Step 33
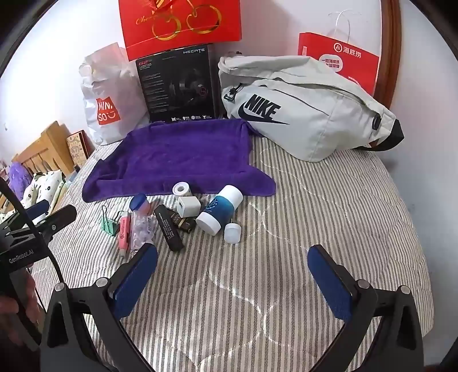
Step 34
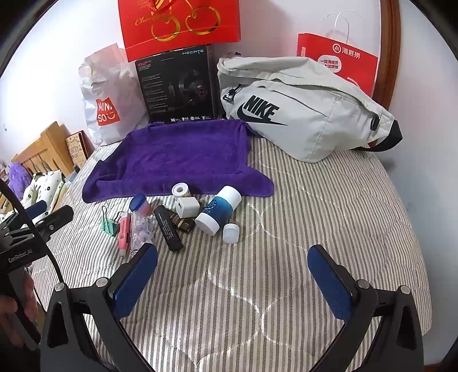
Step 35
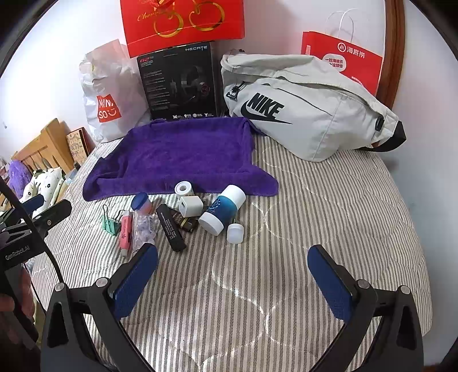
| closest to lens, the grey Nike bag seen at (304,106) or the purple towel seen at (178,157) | the grey Nike bag |
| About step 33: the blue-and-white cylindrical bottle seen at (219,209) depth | 0.246 m |
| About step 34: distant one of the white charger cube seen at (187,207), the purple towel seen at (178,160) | the purple towel |
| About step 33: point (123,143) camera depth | 0.398 m |
